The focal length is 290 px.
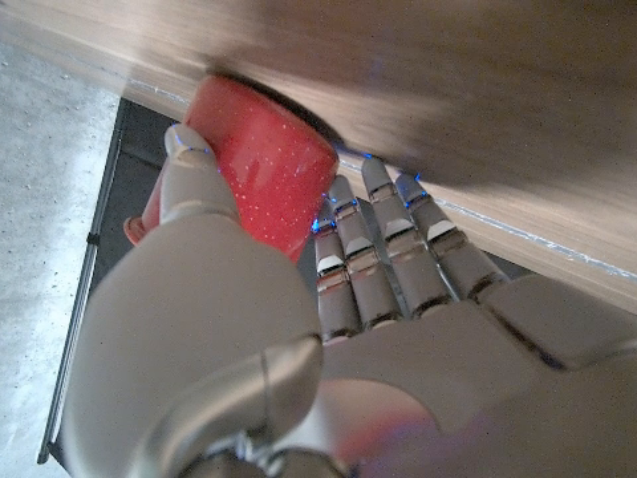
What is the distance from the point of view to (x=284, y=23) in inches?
2.91

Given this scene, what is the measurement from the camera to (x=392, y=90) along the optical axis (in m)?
0.081

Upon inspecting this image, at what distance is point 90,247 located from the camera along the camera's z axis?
792 mm

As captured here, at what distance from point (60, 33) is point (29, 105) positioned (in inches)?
22.72

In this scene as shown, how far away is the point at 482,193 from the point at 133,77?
320 mm

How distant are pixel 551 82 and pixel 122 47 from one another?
0.728 feet

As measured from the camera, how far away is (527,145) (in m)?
0.075

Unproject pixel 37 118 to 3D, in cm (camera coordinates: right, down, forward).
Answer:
(-57.6, -22.8, 67.5)

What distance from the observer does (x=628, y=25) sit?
3.5 centimetres

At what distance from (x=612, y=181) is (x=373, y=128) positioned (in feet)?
0.251

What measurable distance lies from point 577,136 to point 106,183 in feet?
3.029

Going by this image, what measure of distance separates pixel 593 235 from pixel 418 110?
10.3 cm

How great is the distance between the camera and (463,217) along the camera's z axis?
0.216 meters

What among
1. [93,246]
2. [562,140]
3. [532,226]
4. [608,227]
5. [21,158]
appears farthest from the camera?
[93,246]

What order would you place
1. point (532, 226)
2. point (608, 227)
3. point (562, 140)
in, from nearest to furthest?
point (562, 140), point (608, 227), point (532, 226)

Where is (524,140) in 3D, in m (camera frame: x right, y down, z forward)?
(0.054, -0.024, 0.073)

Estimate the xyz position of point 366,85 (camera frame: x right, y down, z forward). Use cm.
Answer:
(1.4, -4.1, 8.5)

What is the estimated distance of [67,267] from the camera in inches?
32.46

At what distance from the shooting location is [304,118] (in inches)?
6.02

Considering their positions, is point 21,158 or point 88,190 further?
point 88,190

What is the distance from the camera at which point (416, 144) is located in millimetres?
111

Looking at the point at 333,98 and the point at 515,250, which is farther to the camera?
the point at 515,250

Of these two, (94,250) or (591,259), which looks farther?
(94,250)
